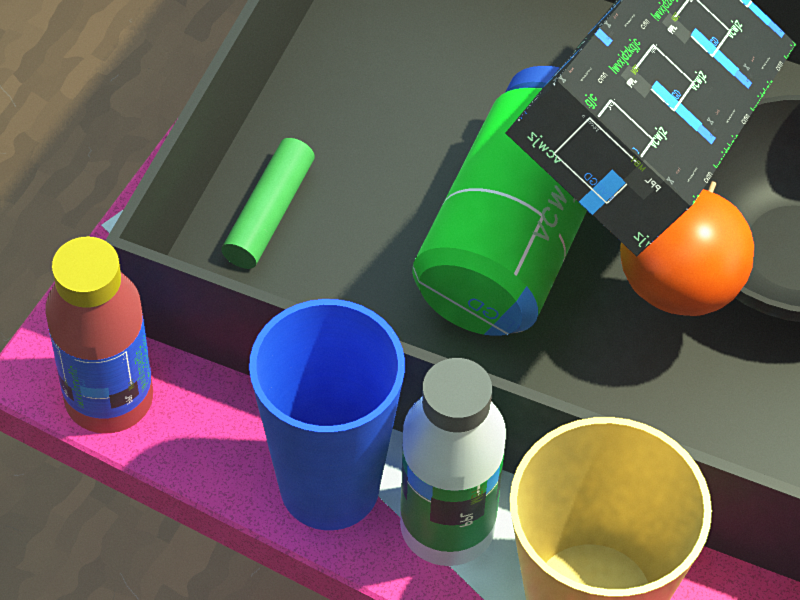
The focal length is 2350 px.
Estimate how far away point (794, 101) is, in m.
1.205
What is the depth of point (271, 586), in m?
1.783
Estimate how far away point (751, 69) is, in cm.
113.6
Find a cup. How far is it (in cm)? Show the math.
Position in the image: (607, 513)
Edge pixels: (511, 508), (710, 508)
Span in pixels = 710 - 511 = 199 px
Real span ≈ 8.6 cm
Depth = focal length × real span / span in pixels = 2350 × 8.6 / 199 = 101.6 cm
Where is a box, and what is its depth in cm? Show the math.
Position in the image: (651, 108)
Edge pixels: (585, 38), (724, 154)
Span in pixels = √((724 - 585)² + (154 - 38)²) = 181 px
Real span ≈ 8.3 cm
Depth = focal length × real span / span in pixels = 2350 × 8.3 / 181 = 107.8 cm
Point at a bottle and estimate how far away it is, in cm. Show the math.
Position in the image: (452, 465)
Edge pixels: (402, 459), (502, 464)
Span in pixels = √((502 - 402)² + (464 - 459)²) = 100 px
Real span ≈ 4.5 cm
Depth = focal length × real span / span in pixels = 2350 × 4.5 / 100 = 105.8 cm
